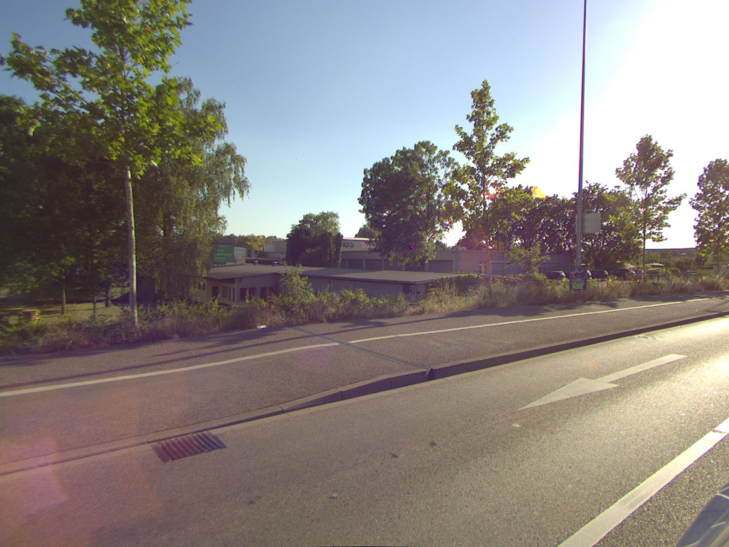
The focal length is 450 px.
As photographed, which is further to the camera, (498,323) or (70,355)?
(498,323)

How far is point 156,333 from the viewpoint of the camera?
7979 millimetres

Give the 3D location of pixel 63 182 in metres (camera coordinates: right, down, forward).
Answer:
(-22.59, -6.59, 33.96)

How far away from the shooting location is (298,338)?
7769mm

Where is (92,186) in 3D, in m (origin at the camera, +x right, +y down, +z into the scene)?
(-19.15, -5.90, 31.87)

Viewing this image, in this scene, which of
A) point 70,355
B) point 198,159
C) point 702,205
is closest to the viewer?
point 70,355

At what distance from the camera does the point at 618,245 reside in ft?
232

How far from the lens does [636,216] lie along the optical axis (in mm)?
23978

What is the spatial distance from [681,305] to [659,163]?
37.7ft

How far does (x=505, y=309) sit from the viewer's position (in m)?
12.7

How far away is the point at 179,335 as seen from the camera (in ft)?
26.3

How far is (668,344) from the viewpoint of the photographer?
8579 millimetres

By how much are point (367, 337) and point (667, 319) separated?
869cm

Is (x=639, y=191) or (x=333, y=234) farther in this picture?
(x=333, y=234)

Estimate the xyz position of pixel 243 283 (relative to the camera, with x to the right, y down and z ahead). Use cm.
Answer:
(-1105, 90, 4147)

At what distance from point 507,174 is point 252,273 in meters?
30.9

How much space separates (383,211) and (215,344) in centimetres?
3807

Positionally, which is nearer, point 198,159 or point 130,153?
point 130,153

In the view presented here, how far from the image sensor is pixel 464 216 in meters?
16.0

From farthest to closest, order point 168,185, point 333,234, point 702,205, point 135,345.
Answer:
point 333,234 > point 702,205 > point 168,185 > point 135,345

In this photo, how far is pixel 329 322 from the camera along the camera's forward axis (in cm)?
948

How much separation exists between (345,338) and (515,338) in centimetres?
321

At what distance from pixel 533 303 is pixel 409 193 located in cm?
2835
